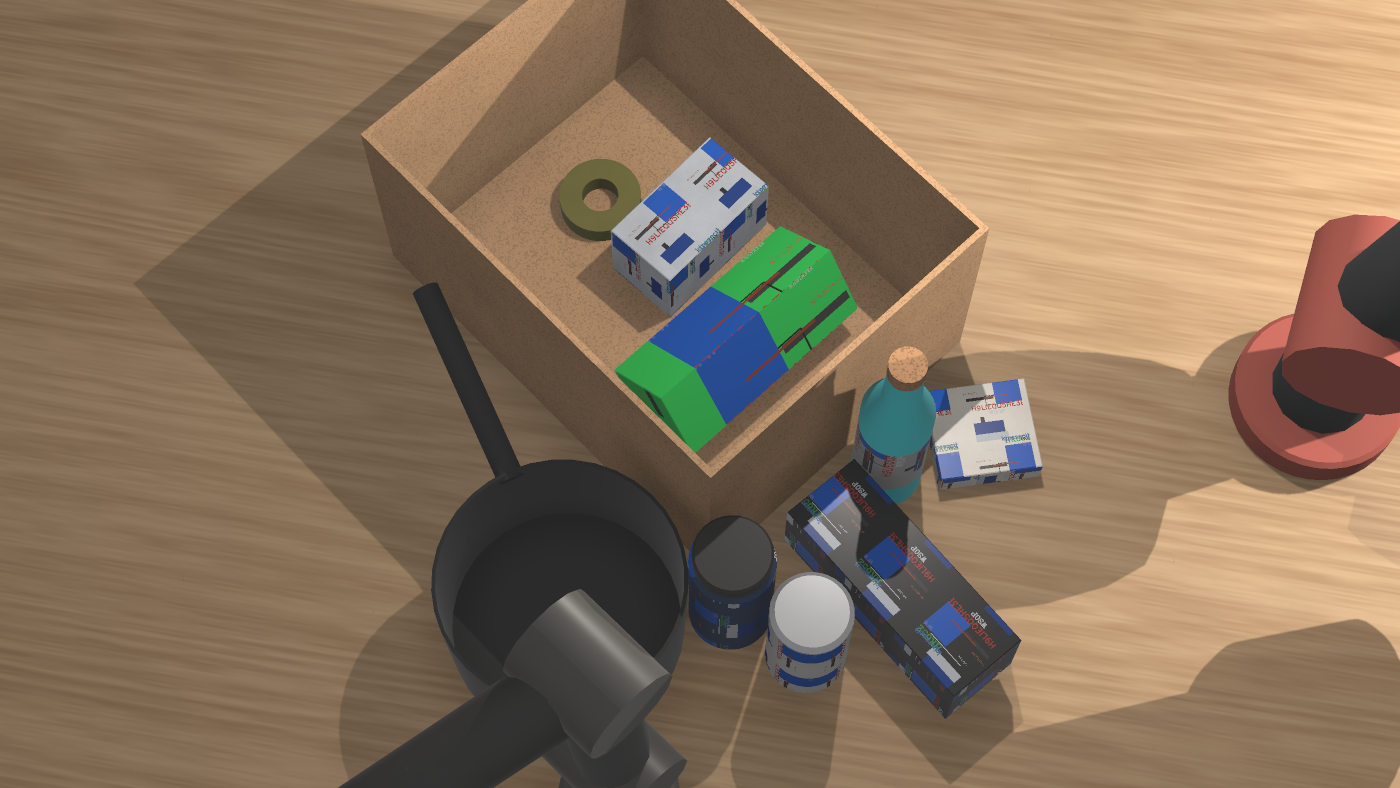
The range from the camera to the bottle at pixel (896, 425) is 1.83 meters.
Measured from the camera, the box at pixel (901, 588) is 1.88 meters away.
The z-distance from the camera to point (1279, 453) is 1.96 meters.
